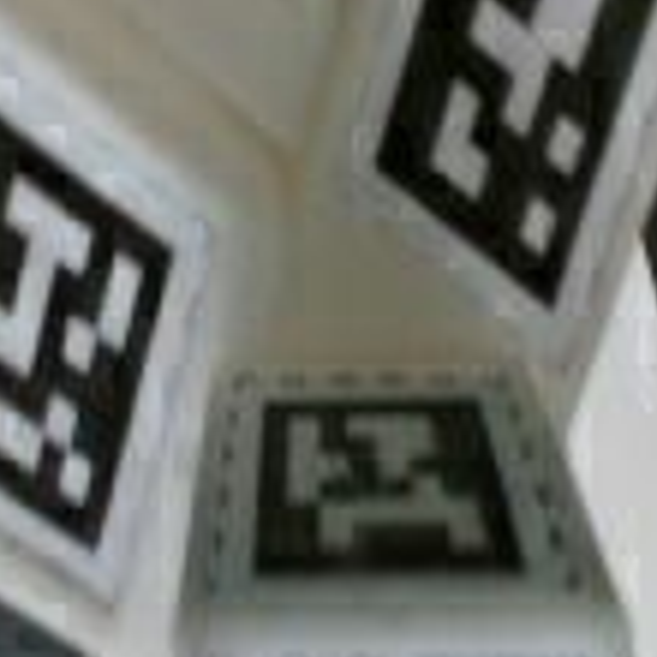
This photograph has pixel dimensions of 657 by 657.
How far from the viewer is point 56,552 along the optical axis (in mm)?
107

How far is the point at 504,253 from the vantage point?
0.334ft

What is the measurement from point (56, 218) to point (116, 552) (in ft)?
0.076

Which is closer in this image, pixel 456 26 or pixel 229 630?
pixel 229 630

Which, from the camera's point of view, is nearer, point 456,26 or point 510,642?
point 510,642

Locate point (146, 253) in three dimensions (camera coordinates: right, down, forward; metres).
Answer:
(-0.020, -0.005, 0.101)

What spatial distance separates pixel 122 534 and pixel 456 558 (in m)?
0.050

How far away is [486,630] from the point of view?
2.59 inches

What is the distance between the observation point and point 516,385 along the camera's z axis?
10.2 centimetres

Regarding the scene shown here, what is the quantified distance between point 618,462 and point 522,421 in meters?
0.105

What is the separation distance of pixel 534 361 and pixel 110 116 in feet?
0.158

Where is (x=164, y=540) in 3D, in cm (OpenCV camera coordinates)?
(-1.9, 1.4, 10.8)

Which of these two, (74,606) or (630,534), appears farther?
(630,534)

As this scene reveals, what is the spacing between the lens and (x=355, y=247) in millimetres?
101

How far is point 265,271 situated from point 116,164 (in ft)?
0.056

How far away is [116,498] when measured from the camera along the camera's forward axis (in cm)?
10.7

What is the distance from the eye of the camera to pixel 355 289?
10.2cm

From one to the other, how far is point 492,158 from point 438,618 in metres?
0.041

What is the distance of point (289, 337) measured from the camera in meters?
0.104

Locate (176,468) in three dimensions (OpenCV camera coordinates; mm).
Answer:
(-17, 9, 106)

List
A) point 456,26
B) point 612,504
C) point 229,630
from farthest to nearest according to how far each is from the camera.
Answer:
point 612,504
point 456,26
point 229,630

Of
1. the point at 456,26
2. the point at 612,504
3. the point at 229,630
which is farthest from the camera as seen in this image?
the point at 612,504

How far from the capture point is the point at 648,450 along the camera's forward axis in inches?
7.10
